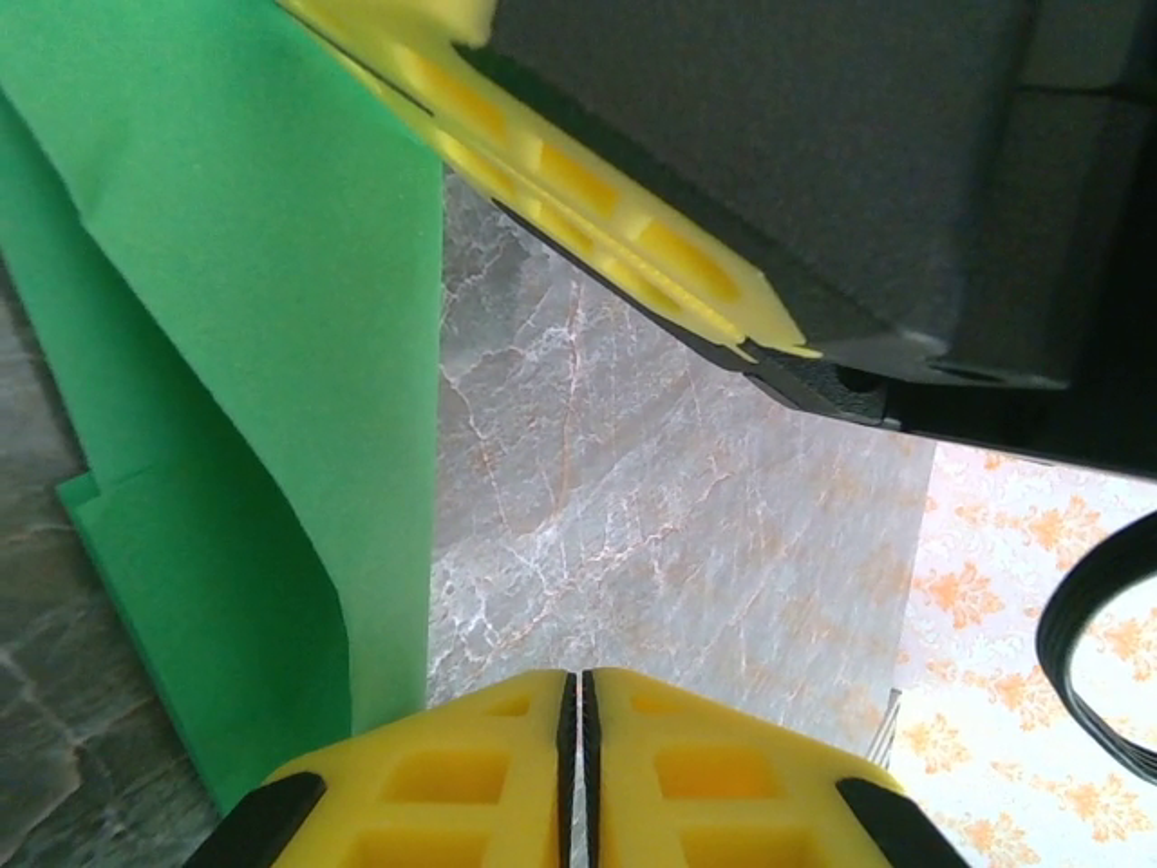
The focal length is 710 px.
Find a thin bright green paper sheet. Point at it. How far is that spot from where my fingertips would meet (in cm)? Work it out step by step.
Where the fingertips would meet: pixel (578, 699), depth ~ 9.4 cm
Thin bright green paper sheet: pixel (223, 217), depth ~ 6.9 cm
Ahead = object depth - fingertip depth = 6.9 - 9.4 = -2.5 cm
Right of the fingertips ~ -3.5 cm
Down from the fingertips ~ -5.6 cm
Distance = sqrt(ahead**2 + right**2 + down**2) = sqrt((-2.5)**2 + (-3.5)**2 + (-5.6)**2) = 7.1 cm
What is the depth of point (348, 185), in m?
0.077
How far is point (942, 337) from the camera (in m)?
0.047
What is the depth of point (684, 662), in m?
0.192
